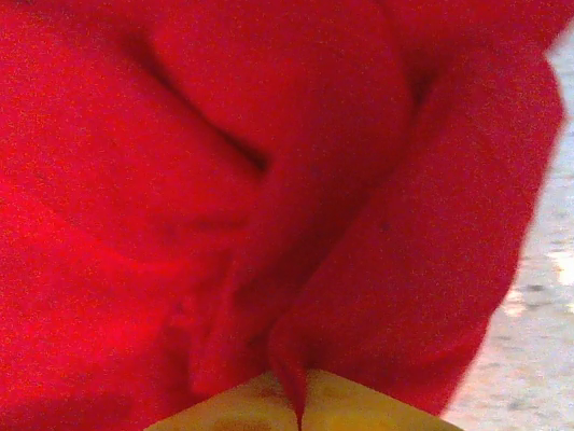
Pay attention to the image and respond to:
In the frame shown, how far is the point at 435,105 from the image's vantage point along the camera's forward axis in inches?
3.76

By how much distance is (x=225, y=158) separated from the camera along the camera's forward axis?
0.363 feet

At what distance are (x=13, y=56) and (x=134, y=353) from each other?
9.1 centimetres

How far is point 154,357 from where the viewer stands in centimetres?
13.1

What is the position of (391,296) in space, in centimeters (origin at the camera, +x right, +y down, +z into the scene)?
(2.6, 2.0, 10.2)

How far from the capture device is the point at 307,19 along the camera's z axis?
99 millimetres

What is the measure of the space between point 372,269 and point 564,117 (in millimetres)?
56

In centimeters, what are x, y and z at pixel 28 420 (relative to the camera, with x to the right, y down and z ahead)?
(-8.8, 7.0, 14.1)

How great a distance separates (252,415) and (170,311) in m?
0.065

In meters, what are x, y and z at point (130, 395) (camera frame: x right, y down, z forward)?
(-0.051, 0.059, 0.135)

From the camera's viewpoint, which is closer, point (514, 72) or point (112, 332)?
point (514, 72)

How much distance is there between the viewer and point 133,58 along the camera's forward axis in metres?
0.112

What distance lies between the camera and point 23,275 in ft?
0.431

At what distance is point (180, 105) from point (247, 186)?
0.092 feet

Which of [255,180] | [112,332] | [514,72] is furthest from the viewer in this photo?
[112,332]

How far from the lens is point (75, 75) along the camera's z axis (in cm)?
11.3

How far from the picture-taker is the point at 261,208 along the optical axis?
0.108 meters

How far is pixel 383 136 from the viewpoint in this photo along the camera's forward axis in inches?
3.96

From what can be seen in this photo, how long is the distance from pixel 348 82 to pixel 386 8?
0.018m

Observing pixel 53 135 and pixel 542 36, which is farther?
pixel 53 135

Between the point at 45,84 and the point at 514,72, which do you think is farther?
the point at 45,84

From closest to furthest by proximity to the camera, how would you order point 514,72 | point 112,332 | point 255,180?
point 514,72 → point 255,180 → point 112,332

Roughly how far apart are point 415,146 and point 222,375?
81 mm
